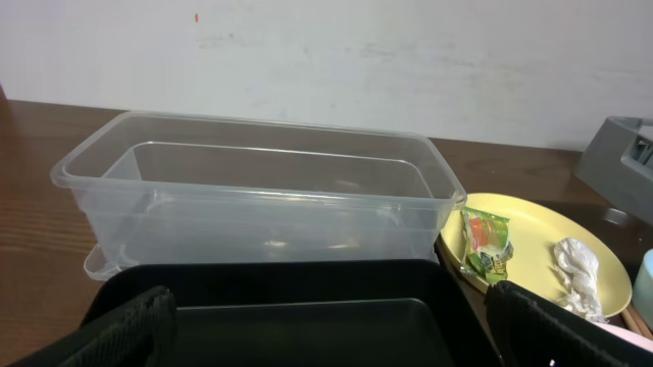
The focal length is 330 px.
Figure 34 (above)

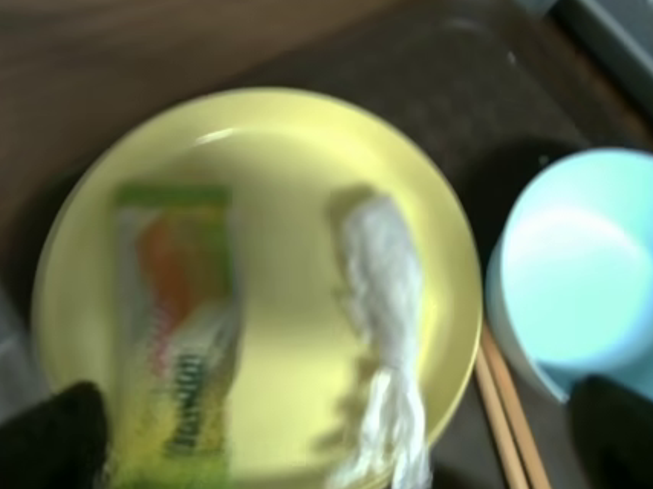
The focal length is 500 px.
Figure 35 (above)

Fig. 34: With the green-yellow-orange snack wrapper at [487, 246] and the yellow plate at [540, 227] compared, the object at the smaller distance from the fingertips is the green-yellow-orange snack wrapper.
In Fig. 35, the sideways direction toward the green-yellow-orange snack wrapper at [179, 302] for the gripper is left.
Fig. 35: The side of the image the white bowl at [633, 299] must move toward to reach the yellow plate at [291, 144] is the left.
